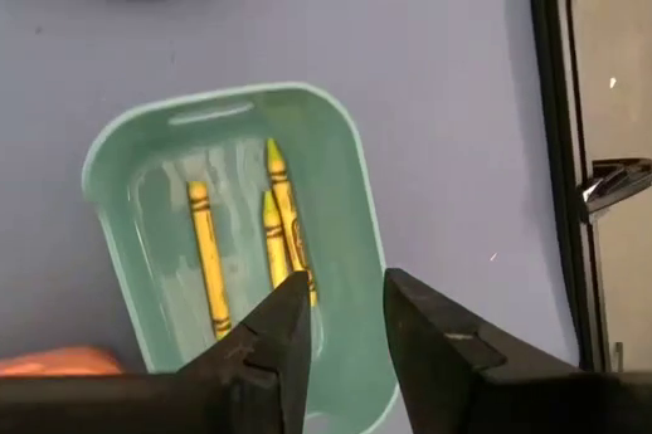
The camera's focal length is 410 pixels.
How far must I push the gripper forward so the fingertips line up with the teal tray seen at column 351, row 213?
A. 0.158 m
B. 0.333 m
C. 0.036 m
D. 0.075 m
Answer: D
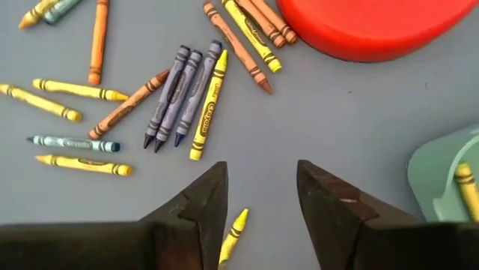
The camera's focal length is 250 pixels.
How far must I push the gripper forward so the fingertips line up with the single yellow crayon seen at column 233, row 236?
A. 0.059 m
B. 0.092 m
C. 0.144 m
D. 0.226 m
Answer: A
